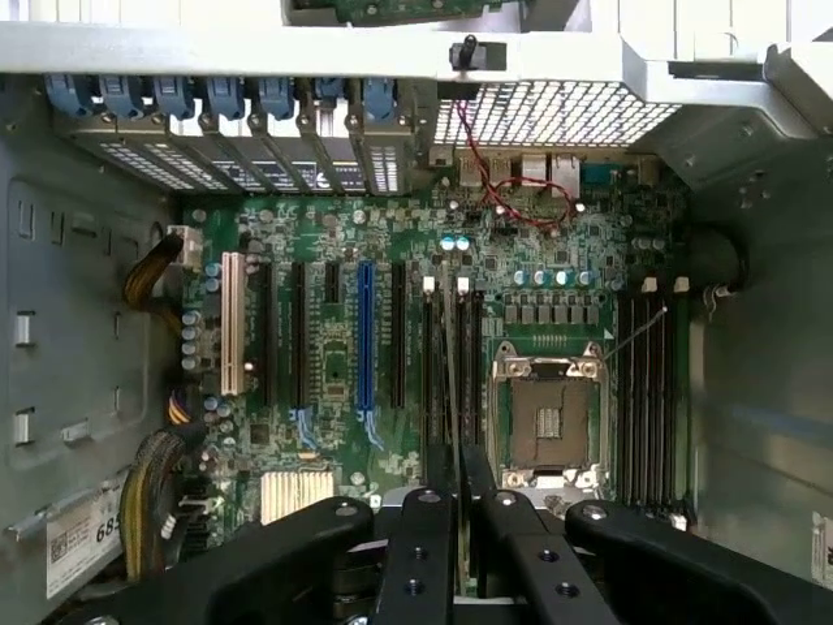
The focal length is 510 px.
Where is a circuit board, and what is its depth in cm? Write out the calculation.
Position in the image: (354, 283)
Opposite edges: (187, 372), (617, 327)
Apparent size = √((617 - 187)² + (372 - 327)²) = 432 px
Physical size ≈ 27.5 cm
Depth = focal length · physical size / apparent size = 510 · 27.5 / 432 = 32.5 cm
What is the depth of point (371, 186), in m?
0.301
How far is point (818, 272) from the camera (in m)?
0.227
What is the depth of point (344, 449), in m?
0.325
